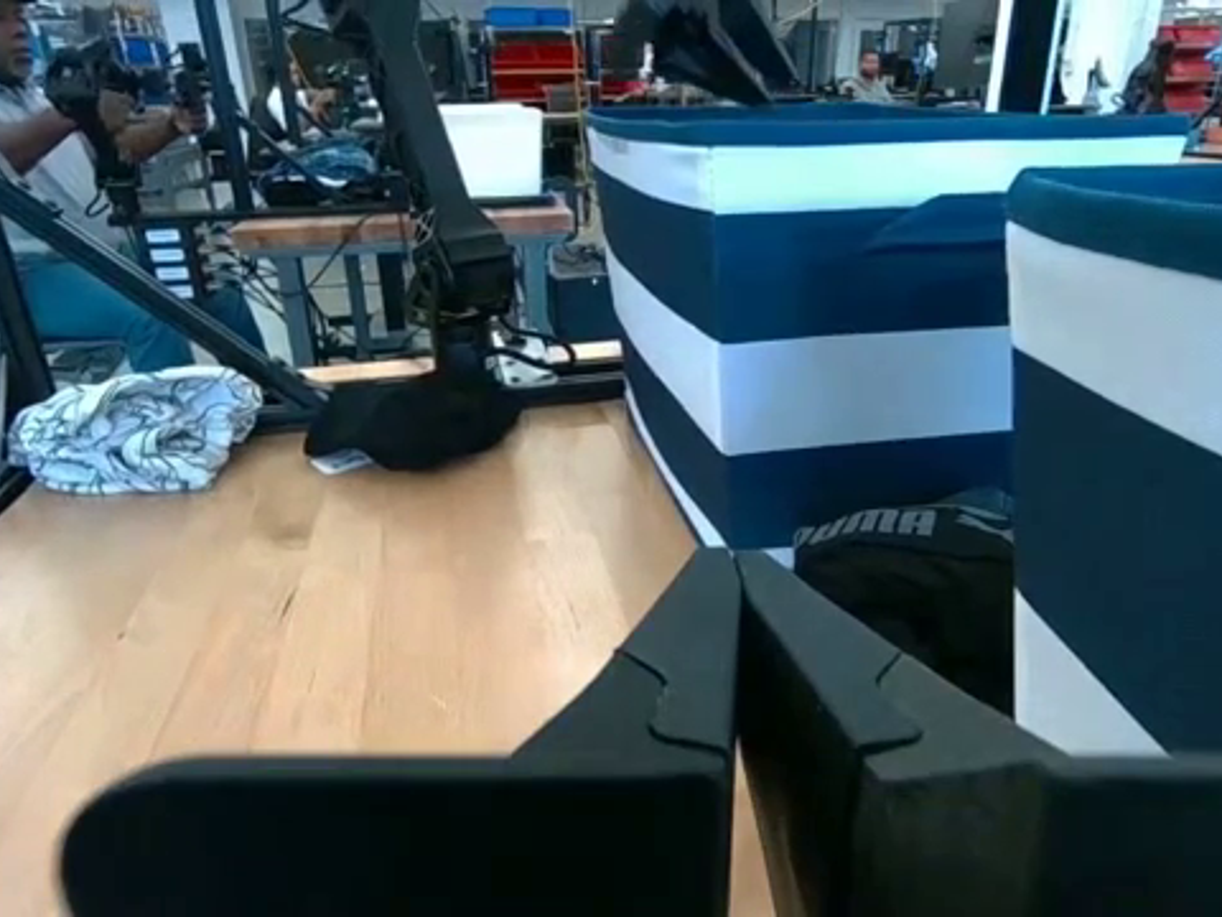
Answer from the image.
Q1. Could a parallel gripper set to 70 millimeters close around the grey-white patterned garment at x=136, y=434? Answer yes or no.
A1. no

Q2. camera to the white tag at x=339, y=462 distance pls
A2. 67.3 centimeters

